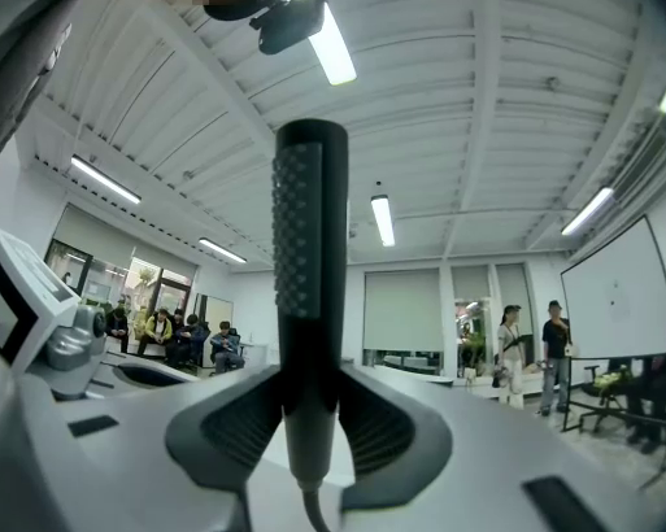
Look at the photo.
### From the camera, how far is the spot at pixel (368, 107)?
53.5 in, roughly.

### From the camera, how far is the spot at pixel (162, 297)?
141.8 in, roughly.

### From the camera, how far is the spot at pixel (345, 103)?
52.6 in, roughly.

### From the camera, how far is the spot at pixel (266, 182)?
87.7 in, roughly.

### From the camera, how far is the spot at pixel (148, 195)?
89.9 in, roughly.

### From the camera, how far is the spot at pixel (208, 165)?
74.6 in, roughly.

